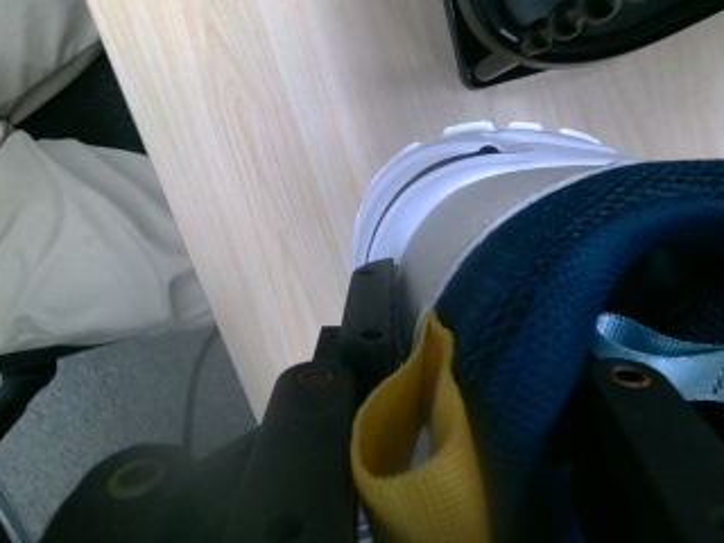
Prompt: delta depth pixel (12, 123) vs pixel (252, 159), in metres? No need to be exact. Return JSON.
Response: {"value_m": 0.18}

Prompt: delta depth pixel (66, 417) vs pixel (159, 202), in metres? No need to be exact. Return JSON.
Response: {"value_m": 0.73}

Prompt: Estimate depth: pixel (324, 57). [metres] No need to be exact. Return JSON.
Response: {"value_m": 0.35}

Prompt: Tell me how far it is between pixel (159, 202) and pixel (12, 123). [metres] No need to be exact. Return JSON.
Response: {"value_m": 0.23}

Prompt: distance from pixel (12, 476) to pixel (252, 159), in metres? No need to be exact. Return JSON.
Response: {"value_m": 1.27}

Prompt: Which lies at the greater depth: pixel (451, 26) or pixel (12, 476)? Return JSON.
Response: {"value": "pixel (12, 476)"}

